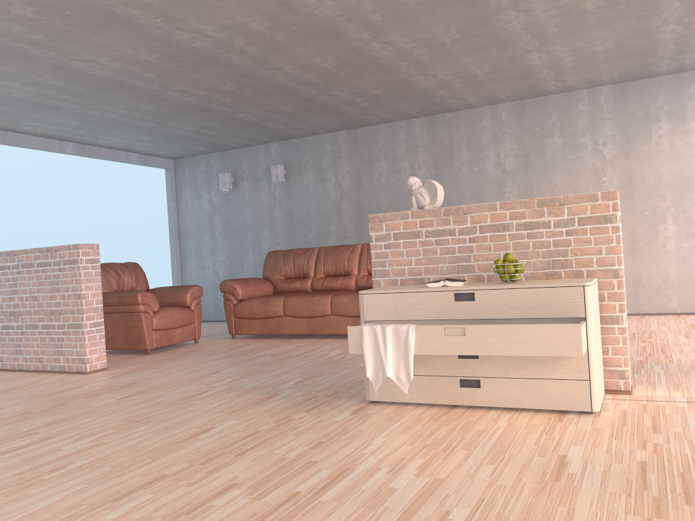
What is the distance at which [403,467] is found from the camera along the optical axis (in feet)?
7.35

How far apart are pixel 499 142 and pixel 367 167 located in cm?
168

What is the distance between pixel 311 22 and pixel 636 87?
389 centimetres

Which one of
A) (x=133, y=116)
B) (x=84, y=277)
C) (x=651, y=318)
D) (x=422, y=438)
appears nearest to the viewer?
(x=422, y=438)

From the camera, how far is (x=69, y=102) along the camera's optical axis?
18.9ft

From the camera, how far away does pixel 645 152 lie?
6.30 metres

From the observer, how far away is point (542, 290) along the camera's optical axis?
284cm

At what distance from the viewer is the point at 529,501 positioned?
1.87 m

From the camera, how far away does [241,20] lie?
4.13 metres

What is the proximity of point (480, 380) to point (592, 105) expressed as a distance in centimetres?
465

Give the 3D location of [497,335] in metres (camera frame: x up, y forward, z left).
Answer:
(-0.34, 2.73, -0.68)

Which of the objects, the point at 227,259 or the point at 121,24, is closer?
the point at 121,24

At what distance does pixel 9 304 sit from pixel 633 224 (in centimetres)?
613

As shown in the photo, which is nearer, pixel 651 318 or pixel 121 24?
pixel 121 24

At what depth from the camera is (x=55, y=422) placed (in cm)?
329

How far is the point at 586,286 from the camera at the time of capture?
2.75 m

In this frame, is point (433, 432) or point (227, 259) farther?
point (227, 259)

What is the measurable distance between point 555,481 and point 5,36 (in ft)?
14.3

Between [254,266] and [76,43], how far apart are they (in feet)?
14.9

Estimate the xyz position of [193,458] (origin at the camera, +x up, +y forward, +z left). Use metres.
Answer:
(-0.83, 2.52, 0.64)

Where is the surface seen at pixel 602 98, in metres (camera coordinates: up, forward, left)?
(1.75, 6.46, -2.74)

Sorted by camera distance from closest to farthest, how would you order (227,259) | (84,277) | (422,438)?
(422,438) < (84,277) < (227,259)

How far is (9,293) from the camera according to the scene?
5.25 meters
